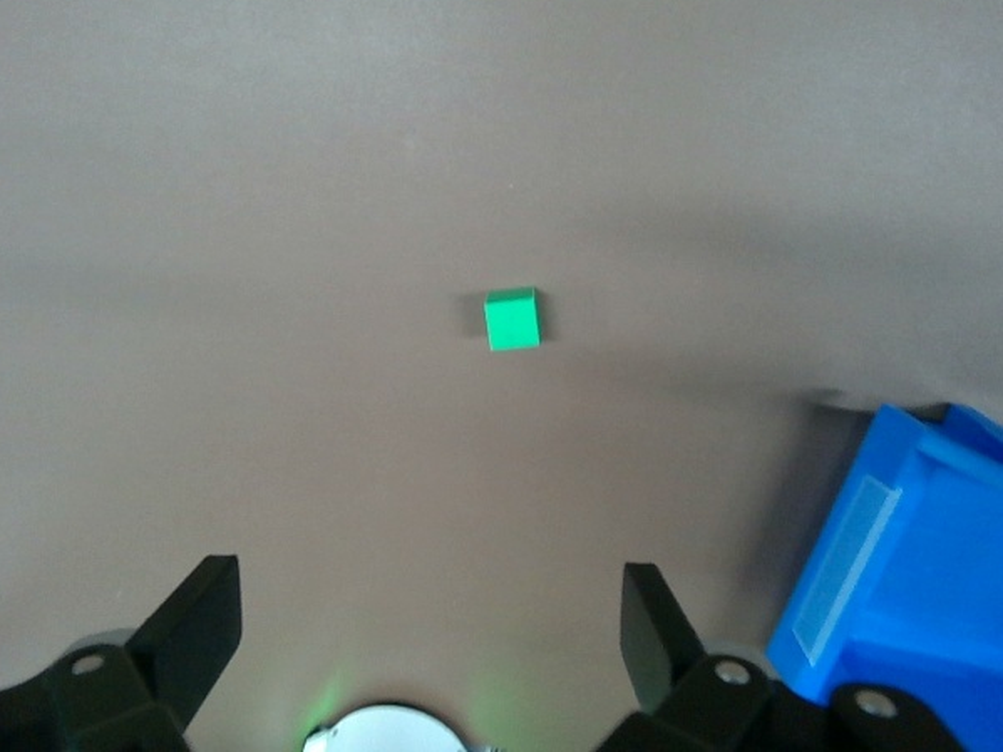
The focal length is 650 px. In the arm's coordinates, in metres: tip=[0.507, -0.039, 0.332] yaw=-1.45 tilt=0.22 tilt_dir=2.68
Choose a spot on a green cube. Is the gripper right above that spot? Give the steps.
Green cube: at (513, 325)
Going straight down, the gripper lands at: (510, 329)
Offset right in the picture ≈ 0.002 m
Offset up in the picture ≈ 0.004 m
Picture right, in the arm's axes = (cos(yaw), sin(yaw)) = (cos(-1.45), sin(-1.45)) = (0.121, -0.993)
Picture up, in the arm's axes = (-sin(yaw), cos(yaw)) = (0.993, 0.121)
Move = offset right * picture right + offset up * picture up = 0.002 * (0.121, -0.993) + 0.004 * (0.993, 0.121) = (0.004, -0.002) m
New position = tip + move = (0.507, -0.039) + (0.004, -0.002) = (0.511, -0.041) m
Distance to move = sqrt(0.004^2 + (-0.002)^2) = 0.004 m
Lined up (within 0.02 m)? 0.004 < 0.02, so yes
